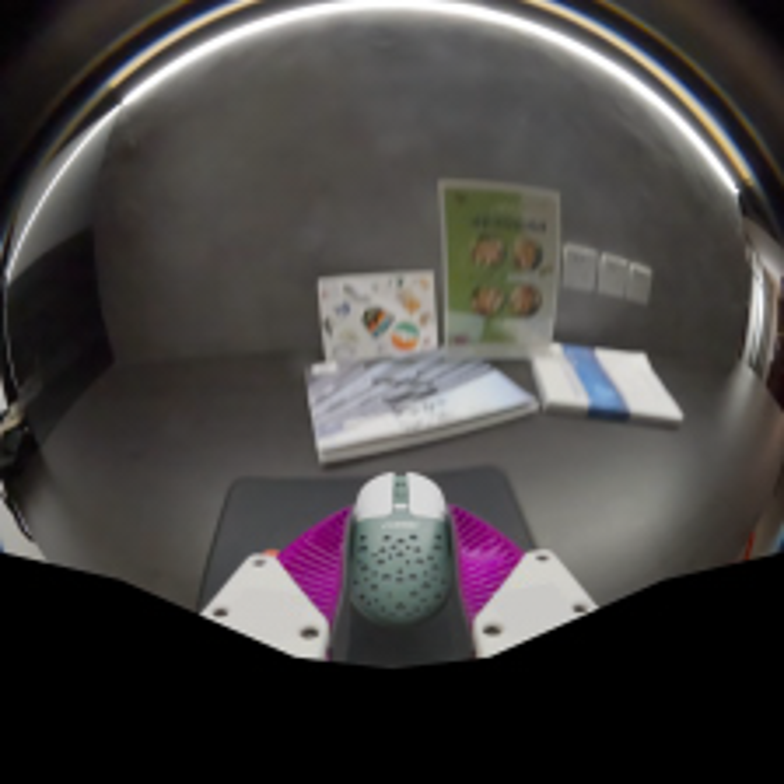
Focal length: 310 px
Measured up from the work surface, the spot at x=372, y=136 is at forty-three centimetres.
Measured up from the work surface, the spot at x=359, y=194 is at thirty centimetres.
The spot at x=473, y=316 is nine centimetres above the work surface.
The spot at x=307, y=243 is twenty-two centimetres above the work surface.
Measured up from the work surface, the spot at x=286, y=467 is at zero centimetres.
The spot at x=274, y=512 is zero centimetres above the work surface.
